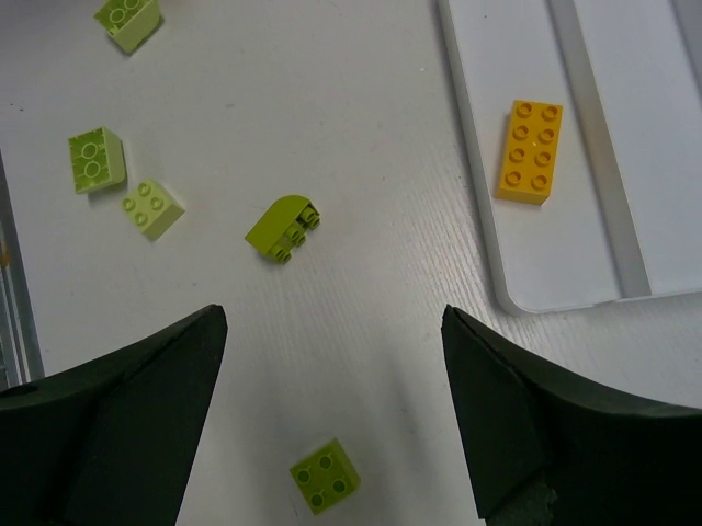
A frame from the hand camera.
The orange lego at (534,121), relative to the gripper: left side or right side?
Right.
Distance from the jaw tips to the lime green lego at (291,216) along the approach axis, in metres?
0.124 metres.
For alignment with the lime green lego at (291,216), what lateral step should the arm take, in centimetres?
3.4 centimetres left.
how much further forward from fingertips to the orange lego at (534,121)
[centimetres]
17.2 centimetres.
